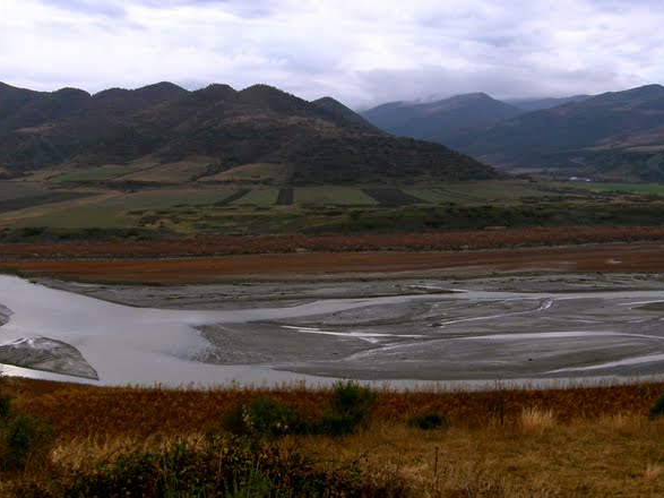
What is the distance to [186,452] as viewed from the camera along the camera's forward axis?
28.8 ft

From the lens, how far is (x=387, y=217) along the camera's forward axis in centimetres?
7566

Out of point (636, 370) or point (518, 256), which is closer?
point (636, 370)

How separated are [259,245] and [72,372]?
3668cm

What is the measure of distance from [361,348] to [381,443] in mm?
17097

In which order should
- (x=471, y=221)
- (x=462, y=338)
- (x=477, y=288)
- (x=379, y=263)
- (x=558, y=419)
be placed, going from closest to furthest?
(x=558, y=419) → (x=462, y=338) → (x=477, y=288) → (x=379, y=263) → (x=471, y=221)

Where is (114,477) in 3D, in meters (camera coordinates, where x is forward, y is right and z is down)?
(8.22, -2.34, 2.48)

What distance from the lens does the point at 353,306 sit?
38.6 meters

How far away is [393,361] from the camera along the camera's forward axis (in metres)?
27.8

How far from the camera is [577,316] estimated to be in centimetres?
3453

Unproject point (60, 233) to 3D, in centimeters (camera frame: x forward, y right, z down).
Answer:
(7137, -2530, -143)

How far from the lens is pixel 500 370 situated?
26.0 meters

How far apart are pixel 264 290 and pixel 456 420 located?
29215 mm

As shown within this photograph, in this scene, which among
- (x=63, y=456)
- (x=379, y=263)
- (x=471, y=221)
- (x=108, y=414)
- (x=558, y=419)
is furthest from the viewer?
(x=471, y=221)

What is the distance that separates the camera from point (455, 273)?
159 ft

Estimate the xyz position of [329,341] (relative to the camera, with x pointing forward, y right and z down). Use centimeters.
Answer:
(3142, -6, 393)

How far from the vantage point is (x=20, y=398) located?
70.0 feet

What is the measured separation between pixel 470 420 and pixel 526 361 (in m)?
12.1

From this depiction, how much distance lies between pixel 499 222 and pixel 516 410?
2390 inches

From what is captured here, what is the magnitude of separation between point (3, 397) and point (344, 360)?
16180 millimetres

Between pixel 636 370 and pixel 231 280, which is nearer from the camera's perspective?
pixel 636 370

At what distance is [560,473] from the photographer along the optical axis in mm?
10344

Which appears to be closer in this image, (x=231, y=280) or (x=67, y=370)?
(x=67, y=370)
